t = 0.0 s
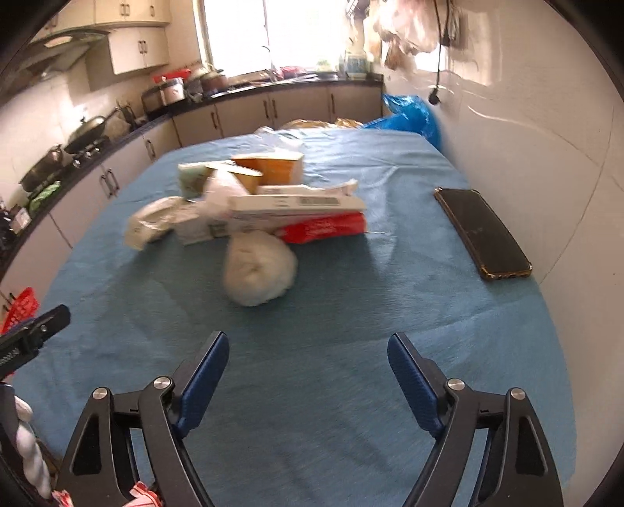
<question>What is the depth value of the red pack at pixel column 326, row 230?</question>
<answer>7.8 inches</answer>
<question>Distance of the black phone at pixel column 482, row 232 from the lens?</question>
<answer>8.7 inches</answer>
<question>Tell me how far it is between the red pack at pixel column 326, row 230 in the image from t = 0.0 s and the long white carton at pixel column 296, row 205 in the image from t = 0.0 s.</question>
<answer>1.4 inches</answer>
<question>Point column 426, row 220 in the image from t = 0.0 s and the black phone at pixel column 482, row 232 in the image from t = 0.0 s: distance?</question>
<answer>2.8 inches</answer>
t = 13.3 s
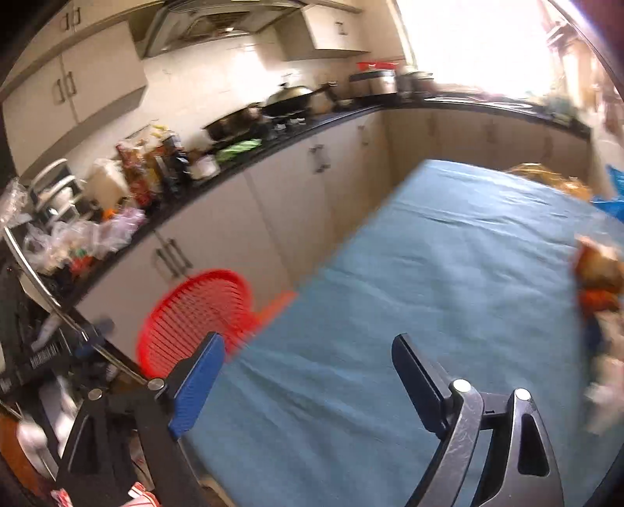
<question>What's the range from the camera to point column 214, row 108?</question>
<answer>42.3 inches</answer>
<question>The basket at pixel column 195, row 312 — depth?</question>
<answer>15.9 inches</answer>
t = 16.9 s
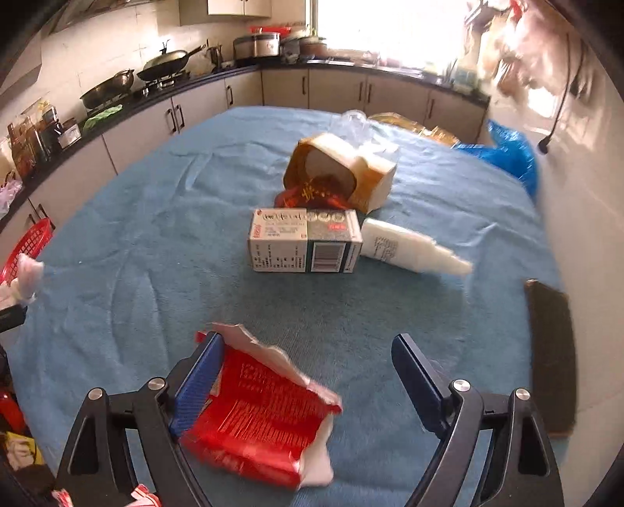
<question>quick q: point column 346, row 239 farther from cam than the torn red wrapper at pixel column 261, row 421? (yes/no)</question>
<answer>yes</answer>
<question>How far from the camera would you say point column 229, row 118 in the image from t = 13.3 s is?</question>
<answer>33.7 inches</answer>
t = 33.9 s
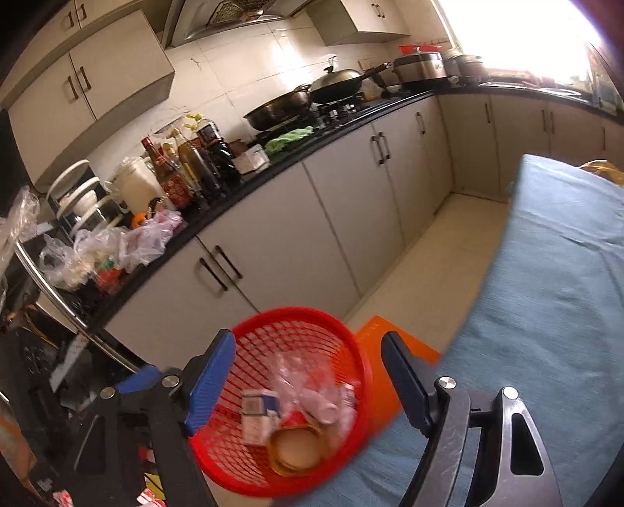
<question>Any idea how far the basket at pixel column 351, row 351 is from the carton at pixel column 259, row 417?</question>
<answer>6.0 inches</answer>
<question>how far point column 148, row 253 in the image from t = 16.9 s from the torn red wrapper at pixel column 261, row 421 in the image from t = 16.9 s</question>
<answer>7.2 inches</answer>
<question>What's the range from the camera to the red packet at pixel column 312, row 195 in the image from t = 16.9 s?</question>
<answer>7.3 inches</answer>
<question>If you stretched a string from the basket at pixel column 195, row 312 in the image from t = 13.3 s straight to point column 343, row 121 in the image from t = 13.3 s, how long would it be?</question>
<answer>46.2 inches</answer>
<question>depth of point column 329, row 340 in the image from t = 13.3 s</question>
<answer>9.1 inches</answer>
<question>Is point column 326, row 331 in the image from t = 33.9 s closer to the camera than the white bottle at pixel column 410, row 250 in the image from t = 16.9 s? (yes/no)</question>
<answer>no</answer>
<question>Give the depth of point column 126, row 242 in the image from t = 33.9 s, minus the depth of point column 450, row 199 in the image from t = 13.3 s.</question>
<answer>4.7 inches</answer>
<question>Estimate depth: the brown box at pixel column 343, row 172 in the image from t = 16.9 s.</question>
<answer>7.5 inches</answer>
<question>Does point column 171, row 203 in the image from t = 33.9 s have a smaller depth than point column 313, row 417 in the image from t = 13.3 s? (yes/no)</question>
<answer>no</answer>
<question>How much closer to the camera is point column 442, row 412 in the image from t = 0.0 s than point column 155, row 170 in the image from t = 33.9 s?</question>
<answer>20.9 inches</answer>
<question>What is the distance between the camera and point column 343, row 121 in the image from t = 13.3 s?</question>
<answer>42.9 inches</answer>
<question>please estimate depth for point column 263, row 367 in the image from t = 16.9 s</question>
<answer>4.4 inches</answer>
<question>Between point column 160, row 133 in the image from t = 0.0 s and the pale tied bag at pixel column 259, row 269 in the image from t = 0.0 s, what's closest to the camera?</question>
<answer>the pale tied bag at pixel column 259, row 269 in the image from t = 0.0 s</answer>
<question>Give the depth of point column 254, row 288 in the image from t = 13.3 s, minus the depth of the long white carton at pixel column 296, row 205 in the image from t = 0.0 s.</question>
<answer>33.2 inches</answer>
